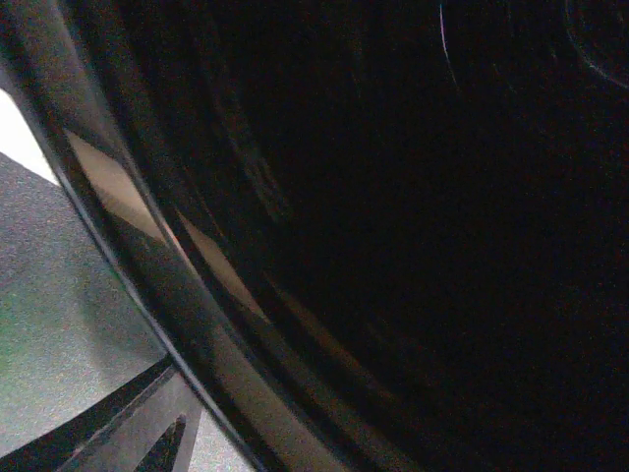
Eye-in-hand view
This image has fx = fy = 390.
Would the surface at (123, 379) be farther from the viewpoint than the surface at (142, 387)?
Yes.
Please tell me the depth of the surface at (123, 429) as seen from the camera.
About 6.0 centimeters.
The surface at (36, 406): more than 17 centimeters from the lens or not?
No.
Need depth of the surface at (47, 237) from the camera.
About 8.0 centimeters.
